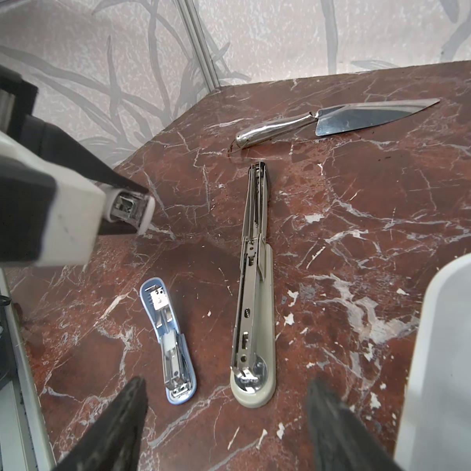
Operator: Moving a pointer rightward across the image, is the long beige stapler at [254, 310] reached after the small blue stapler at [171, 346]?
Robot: Yes
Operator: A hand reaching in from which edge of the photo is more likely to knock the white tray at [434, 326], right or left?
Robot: Right
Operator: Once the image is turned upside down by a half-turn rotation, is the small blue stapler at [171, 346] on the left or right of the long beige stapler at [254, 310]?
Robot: Right
